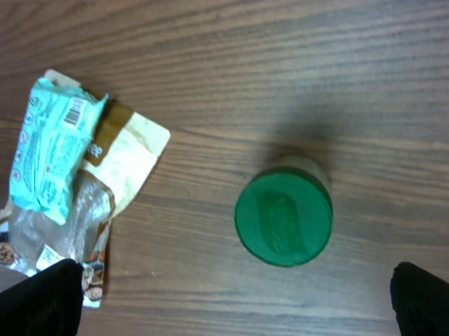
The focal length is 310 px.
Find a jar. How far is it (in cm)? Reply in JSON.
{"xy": [282, 218], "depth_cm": 20.0}
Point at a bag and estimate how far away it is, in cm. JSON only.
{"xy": [63, 193], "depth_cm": 28.3}
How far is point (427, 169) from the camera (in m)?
0.252
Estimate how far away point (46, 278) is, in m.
0.079
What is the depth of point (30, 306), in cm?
7.2
